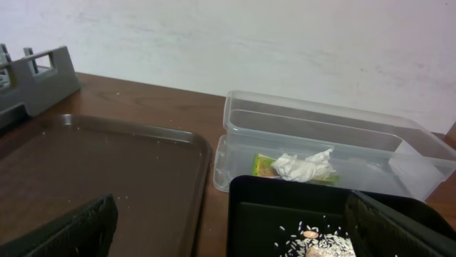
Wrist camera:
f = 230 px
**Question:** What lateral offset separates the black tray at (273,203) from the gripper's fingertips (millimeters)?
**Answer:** right by 64

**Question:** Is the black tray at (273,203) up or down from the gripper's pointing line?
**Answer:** down

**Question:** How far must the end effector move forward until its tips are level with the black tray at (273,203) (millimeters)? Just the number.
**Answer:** 175

